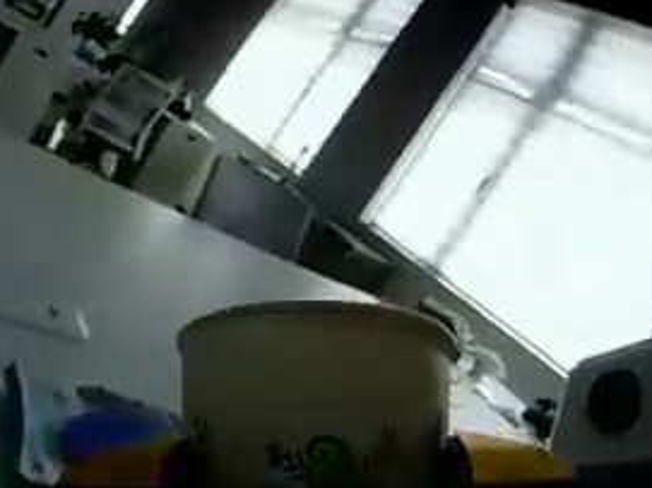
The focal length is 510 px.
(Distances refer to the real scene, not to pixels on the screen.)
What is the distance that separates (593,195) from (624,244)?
0.982ft

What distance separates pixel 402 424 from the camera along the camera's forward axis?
0.321 feet

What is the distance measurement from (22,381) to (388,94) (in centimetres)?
315.3

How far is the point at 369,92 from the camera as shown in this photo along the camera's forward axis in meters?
3.334

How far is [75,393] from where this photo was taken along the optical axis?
391 mm

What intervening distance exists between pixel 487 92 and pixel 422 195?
741 mm

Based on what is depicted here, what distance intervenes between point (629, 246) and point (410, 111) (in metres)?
1.587

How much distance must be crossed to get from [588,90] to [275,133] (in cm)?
230.2

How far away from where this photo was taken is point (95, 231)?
2.469 ft

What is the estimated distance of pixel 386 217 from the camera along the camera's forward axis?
297.8 cm

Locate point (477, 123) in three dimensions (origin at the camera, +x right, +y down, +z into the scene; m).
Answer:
(0.875, -0.685, 2.781)

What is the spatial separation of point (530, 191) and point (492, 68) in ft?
2.910

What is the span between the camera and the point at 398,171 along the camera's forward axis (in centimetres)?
298.9

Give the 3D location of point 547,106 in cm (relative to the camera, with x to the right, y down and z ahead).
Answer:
(121.3, -73.6, 252.1)

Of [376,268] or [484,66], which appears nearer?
[376,268]

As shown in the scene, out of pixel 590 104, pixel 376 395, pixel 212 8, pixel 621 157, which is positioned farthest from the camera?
pixel 212 8

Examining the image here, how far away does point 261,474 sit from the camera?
0.094 meters

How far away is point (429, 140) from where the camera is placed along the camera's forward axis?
2974 millimetres

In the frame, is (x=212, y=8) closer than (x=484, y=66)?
No

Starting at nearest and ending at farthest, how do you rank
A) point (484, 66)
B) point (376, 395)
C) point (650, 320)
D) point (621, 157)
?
point (376, 395) → point (650, 320) → point (621, 157) → point (484, 66)

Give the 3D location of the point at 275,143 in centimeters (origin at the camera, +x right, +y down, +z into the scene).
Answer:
(-38.1, -76.1, 377.7)

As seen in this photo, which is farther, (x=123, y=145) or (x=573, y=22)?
(x=123, y=145)

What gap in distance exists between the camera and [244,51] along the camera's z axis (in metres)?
4.528
